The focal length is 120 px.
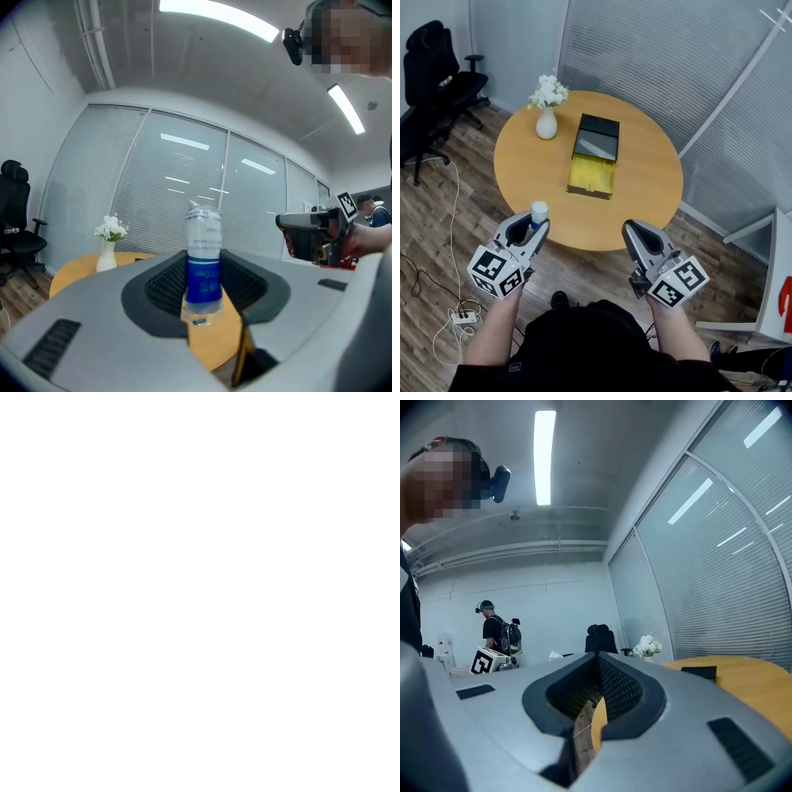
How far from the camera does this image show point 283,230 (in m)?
0.196

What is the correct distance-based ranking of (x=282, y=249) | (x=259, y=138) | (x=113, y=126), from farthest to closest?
1. (x=259, y=138)
2. (x=282, y=249)
3. (x=113, y=126)

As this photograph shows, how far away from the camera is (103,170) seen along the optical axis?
1.058 meters

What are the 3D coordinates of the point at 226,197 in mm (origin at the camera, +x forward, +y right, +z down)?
(1289, 354, 13)

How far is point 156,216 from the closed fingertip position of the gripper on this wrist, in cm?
109.7

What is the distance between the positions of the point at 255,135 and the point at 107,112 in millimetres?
2207

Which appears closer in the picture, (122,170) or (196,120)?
(122,170)

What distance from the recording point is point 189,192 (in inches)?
48.11

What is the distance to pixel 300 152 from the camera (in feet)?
5.933

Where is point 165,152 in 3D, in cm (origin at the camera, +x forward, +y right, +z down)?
(124.3, -34.4, -49.0)

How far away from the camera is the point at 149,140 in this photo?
4.028 ft

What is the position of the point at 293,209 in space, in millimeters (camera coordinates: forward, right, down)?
(1492, 1548, 228)

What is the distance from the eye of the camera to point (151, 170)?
3.870ft

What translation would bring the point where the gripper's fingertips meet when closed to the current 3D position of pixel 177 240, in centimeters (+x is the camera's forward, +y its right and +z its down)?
(100.7, -20.2, 40.0)

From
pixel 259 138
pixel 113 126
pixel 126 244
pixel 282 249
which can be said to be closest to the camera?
pixel 126 244

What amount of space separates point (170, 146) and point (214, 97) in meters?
1.261

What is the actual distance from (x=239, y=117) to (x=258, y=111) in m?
0.607

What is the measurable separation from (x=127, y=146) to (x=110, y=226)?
3.513 feet

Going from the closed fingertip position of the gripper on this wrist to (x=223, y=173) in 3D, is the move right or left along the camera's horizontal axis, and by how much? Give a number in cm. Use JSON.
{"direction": "right", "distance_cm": 31.9}

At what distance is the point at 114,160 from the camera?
110.4 centimetres

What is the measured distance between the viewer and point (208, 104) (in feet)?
4.874

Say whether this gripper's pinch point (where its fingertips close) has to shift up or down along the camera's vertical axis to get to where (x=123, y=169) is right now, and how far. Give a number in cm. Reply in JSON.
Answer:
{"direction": "up", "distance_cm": 33.4}

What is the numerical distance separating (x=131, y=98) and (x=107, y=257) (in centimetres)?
195.9

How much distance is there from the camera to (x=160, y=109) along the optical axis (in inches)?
50.95

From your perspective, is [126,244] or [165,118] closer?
[126,244]

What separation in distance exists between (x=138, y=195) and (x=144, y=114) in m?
1.091

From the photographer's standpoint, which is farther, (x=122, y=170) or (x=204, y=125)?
(x=204, y=125)
